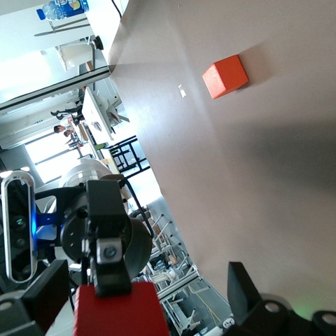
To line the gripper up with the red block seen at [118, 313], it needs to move 1.5 centimeters to the left.
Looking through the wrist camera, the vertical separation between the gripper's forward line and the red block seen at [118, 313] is 1.1 centimeters down.
